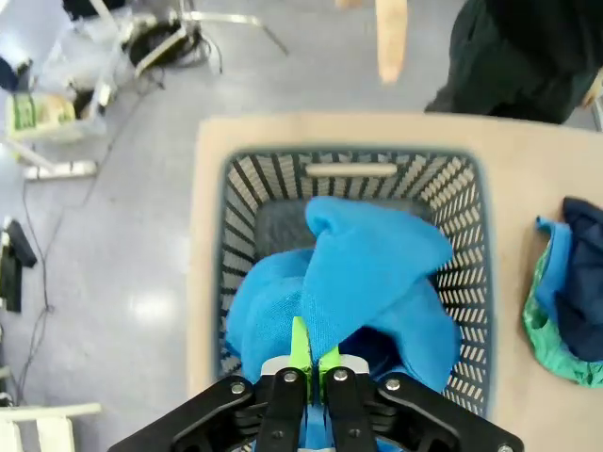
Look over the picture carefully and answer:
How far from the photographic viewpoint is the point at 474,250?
27.0cm

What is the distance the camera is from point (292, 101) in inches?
53.93

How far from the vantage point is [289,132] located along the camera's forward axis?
15.92 inches

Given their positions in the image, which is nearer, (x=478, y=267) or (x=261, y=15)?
(x=478, y=267)

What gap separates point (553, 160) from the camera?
1.271 ft

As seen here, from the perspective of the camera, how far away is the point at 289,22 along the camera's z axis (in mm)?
1469

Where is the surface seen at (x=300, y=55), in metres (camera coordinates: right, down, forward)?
(-0.009, -0.791, 1.420)

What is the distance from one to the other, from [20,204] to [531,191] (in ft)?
6.665

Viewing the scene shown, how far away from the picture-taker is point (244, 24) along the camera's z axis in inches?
58.23

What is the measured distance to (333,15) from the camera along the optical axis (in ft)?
4.828

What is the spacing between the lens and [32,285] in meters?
1.267

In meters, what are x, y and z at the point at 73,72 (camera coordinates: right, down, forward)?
(-1.149, -0.792, 1.320)

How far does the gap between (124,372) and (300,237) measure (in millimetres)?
1224

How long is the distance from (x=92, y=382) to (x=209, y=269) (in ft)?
4.236

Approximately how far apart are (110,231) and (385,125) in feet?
4.194

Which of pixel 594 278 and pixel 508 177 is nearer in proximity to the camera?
pixel 594 278

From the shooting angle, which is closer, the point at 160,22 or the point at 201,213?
the point at 201,213

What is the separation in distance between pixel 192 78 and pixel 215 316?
4.815ft

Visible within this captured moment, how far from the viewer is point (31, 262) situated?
1.267 meters

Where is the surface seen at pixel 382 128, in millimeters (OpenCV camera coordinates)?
(99, -124, 401)

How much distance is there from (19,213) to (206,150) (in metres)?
1.651

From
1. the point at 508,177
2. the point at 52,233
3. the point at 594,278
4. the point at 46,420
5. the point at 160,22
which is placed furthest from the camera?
the point at 160,22

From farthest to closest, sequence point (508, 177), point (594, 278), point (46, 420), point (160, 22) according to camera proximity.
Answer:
point (160, 22)
point (46, 420)
point (508, 177)
point (594, 278)
